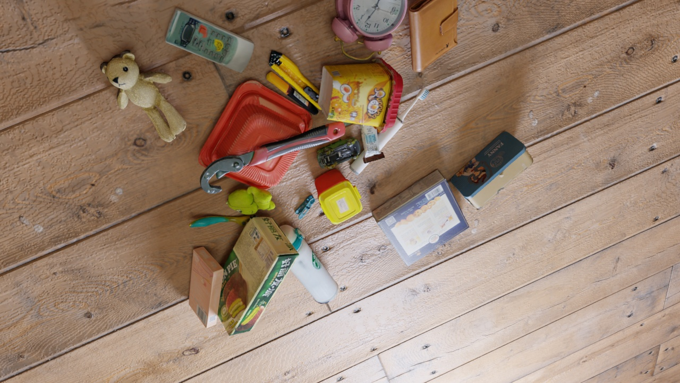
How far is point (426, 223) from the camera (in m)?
1.11
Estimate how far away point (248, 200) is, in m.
0.94
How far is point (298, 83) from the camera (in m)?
0.89
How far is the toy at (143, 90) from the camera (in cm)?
78.7
